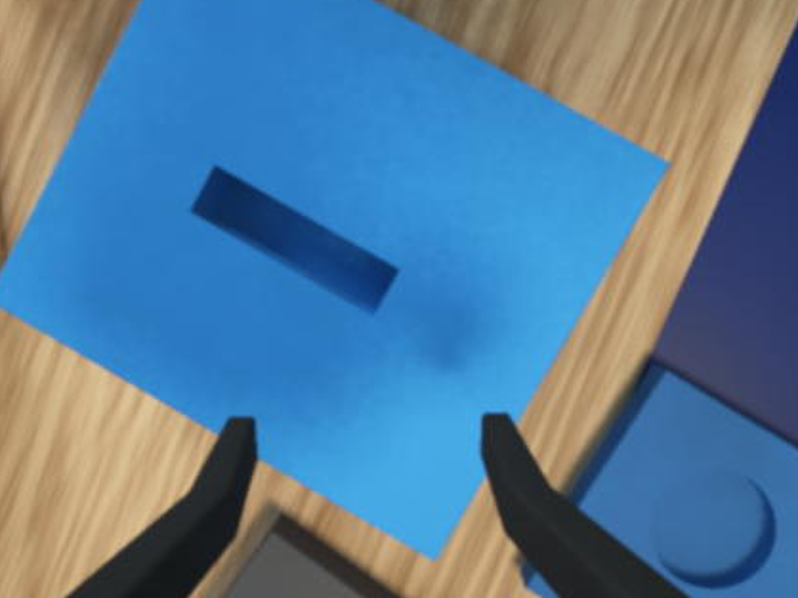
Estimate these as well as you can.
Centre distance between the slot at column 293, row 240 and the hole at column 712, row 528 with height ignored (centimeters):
15.0
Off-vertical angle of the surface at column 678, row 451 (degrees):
90
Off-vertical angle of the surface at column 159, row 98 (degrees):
90
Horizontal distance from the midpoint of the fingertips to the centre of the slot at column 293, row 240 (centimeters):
4.4
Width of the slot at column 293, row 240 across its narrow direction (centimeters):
1.3
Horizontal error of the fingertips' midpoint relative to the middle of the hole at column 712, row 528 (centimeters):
11.2
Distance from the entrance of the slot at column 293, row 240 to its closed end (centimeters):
1.7
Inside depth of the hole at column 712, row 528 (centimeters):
0.6
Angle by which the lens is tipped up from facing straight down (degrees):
4
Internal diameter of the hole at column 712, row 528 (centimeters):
3.8
